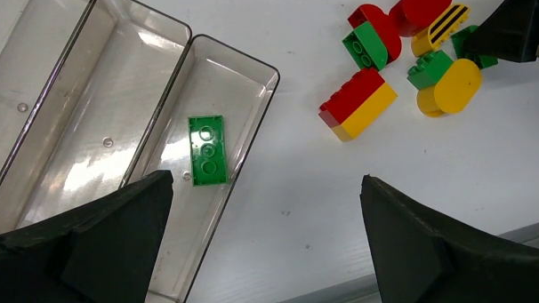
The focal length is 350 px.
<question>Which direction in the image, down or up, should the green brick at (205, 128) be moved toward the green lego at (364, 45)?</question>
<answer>up</answer>
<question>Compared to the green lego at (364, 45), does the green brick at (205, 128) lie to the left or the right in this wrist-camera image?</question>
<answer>left</answer>
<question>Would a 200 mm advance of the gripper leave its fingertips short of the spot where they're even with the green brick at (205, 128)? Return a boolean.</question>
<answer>false</answer>
